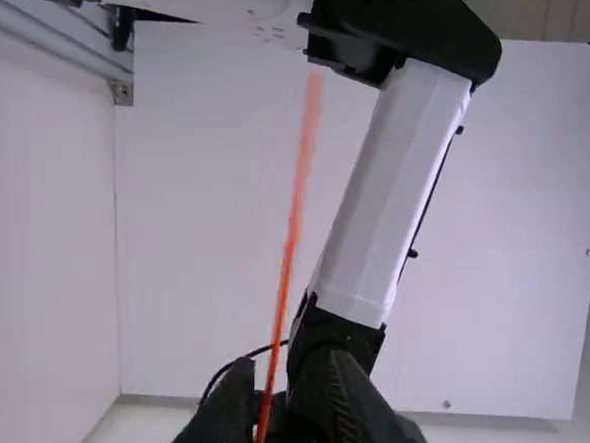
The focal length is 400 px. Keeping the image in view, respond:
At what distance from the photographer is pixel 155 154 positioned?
0.791m

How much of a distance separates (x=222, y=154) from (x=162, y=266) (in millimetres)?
262

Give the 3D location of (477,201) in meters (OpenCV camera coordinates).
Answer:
(0.363, -0.040, 0.799)

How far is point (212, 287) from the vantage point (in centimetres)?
83.1

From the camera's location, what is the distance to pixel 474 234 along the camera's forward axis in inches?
31.81

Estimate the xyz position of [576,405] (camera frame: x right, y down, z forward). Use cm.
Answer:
(66.4, 43.5, 93.1)

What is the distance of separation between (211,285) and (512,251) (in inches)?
24.42

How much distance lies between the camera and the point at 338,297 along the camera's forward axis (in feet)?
0.894

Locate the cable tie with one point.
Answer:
(293,215)

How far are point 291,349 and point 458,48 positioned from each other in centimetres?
22.3

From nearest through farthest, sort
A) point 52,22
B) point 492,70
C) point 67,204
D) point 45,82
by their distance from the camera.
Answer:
point 492,70 → point 52,22 → point 45,82 → point 67,204

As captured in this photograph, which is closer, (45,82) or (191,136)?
(45,82)

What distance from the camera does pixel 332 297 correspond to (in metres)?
0.273

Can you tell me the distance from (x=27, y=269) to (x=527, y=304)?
904 mm

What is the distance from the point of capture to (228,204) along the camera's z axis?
0.805 meters

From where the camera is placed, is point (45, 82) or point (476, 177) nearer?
point (45, 82)

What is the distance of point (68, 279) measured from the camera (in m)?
0.649

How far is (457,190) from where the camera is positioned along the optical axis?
2.616 feet
